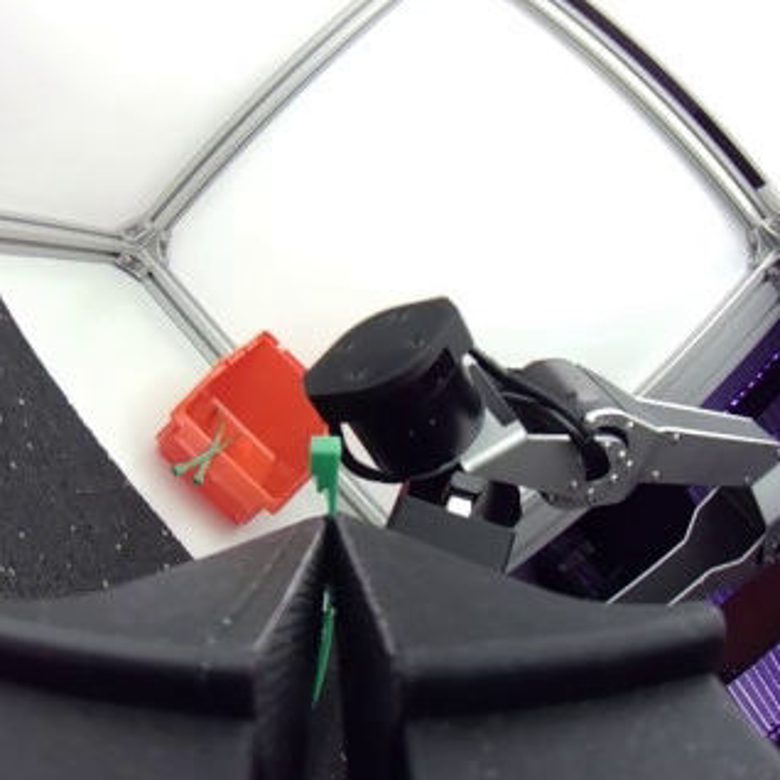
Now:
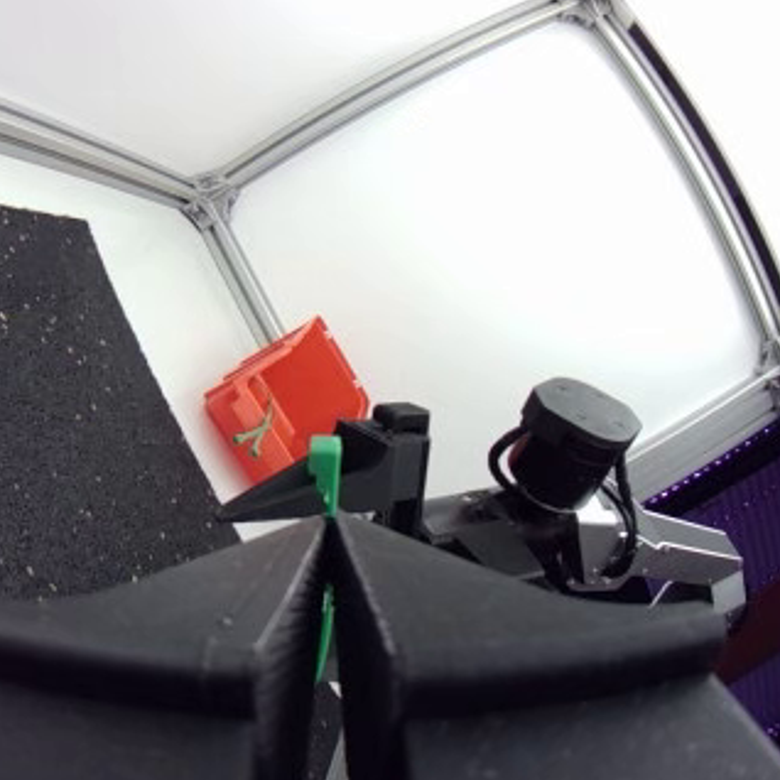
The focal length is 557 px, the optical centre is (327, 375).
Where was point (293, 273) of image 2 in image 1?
[239, 298]
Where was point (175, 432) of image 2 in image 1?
[116, 477]
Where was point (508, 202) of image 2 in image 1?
[437, 164]
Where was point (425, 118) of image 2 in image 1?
[331, 106]
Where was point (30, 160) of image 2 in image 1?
out of view
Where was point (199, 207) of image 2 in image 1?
[132, 256]
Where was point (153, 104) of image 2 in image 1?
[46, 163]
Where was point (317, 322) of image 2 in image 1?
[265, 337]
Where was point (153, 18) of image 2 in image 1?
[11, 78]
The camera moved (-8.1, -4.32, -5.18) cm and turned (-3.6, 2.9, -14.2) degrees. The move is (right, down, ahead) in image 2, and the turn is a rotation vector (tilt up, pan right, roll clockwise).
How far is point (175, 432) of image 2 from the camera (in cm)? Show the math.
In image 1: (116, 477)
Lens distortion: too large to triangulate
Estimated depth ≈ 51.2 cm
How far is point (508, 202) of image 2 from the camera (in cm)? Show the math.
In image 1: (437, 164)
Lens distortion: too large to triangulate
Estimated depth ≈ 79.6 cm
